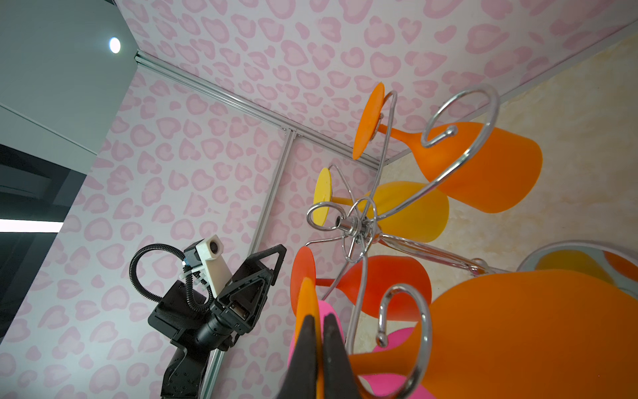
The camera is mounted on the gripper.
How far does the camera sit from the surface at (372, 127)? In cm, please. No need to be exact. Don't use digits.

twenty-two centimetres

how far away is the surface at (280, 245) from the camera in this shot
In cm, please. No need to be exact. Don't use digits.

thirty-eight centimetres

How far is the surface at (372, 127) to the surface at (225, 134)? In cm, please. No need to be exact. Don't use digits.

seventy-four centimetres

Distance of the surface at (435, 345) from the lens? In cm, please. No need to be exact. Don't use digits.

eleven centimetres

the camera and the surface at (225, 134) less than 200 centimetres apart?

yes

